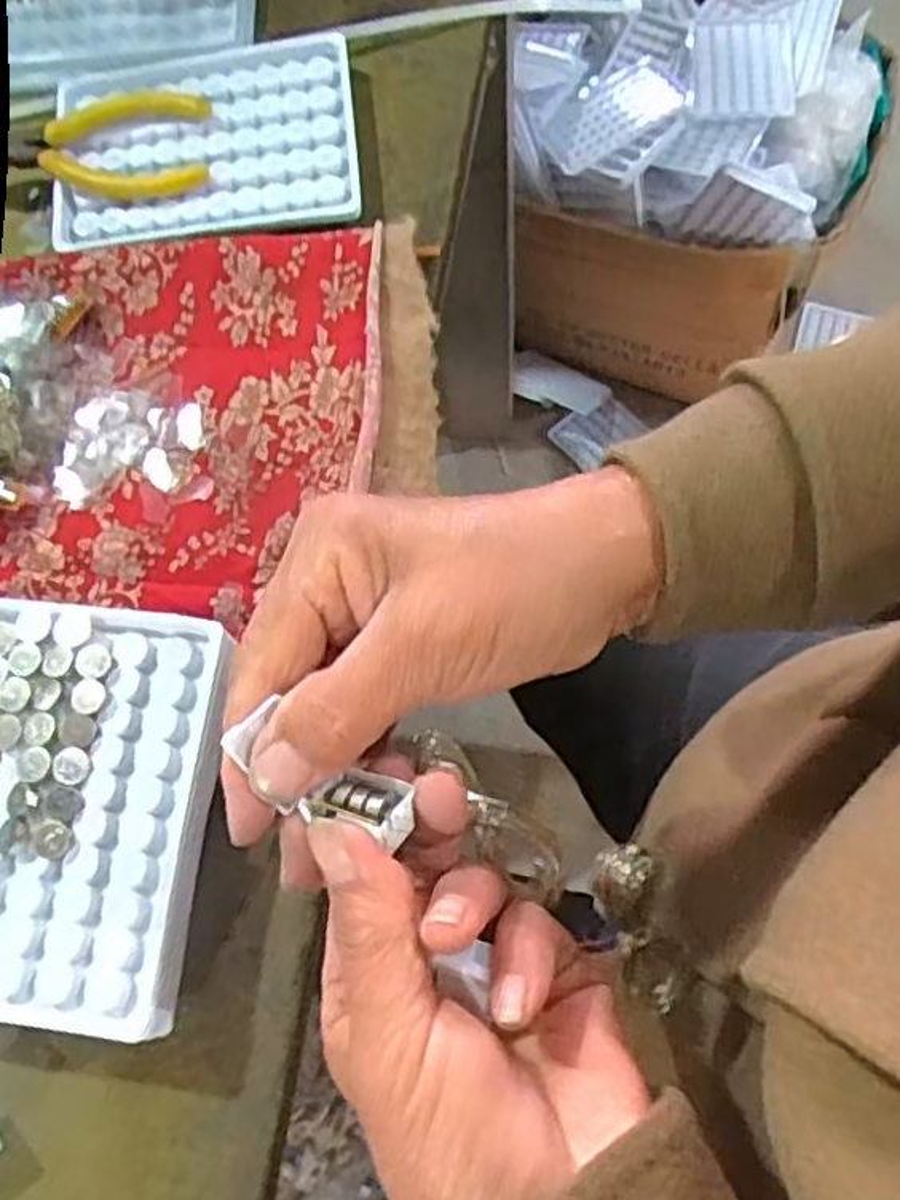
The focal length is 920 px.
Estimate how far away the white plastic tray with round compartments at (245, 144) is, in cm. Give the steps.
Edges: (53, 182), (356, 151)
True size ≈ 13.1 cm
Apparent size = √((356 − 53)² + (182 − 151)²) = 305 px
Depth = focal length × true size ÷ apparent size = 920 × 13.1 ÷ 305 = 39.5 cm
